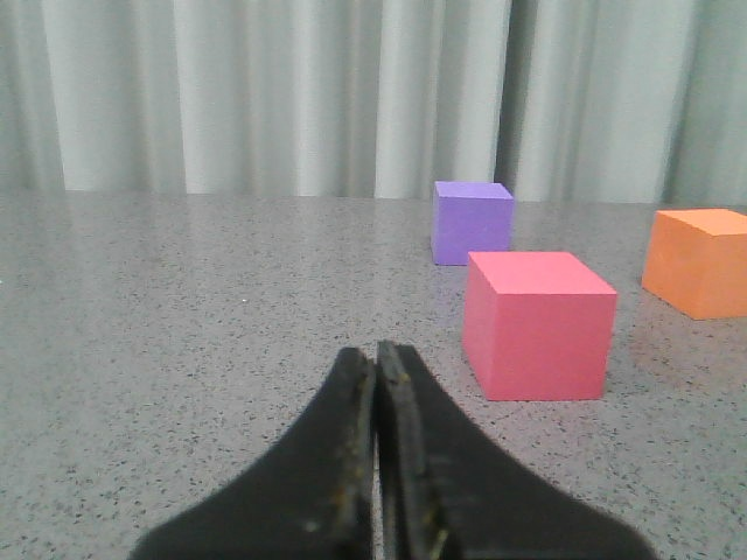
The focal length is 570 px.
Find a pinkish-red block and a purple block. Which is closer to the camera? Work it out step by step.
Pinkish-red block: pixel (538, 309), depth ≈ 27.9 cm
Purple block: pixel (473, 212), depth ≈ 46.7 cm
Depths: 27.9 < 46.7
Answer: pinkish-red block
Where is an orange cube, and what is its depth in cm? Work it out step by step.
Location: (696, 263)
Edges: (694, 210), (694, 317)
Size in the image = 317 - 210 = 107 px
True size ≈ 8.1 cm
Distance = focal length * true size / size in the image = 570 * 8.1 / 107 = 43.1 cm
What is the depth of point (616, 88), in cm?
69.6
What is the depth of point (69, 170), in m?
0.68
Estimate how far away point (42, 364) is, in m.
0.32
